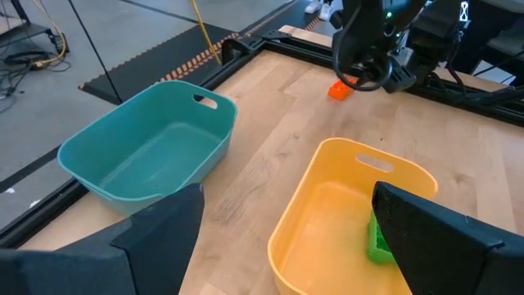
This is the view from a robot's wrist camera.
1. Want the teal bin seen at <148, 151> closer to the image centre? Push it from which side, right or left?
Left
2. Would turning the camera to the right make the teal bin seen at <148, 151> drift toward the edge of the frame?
Yes
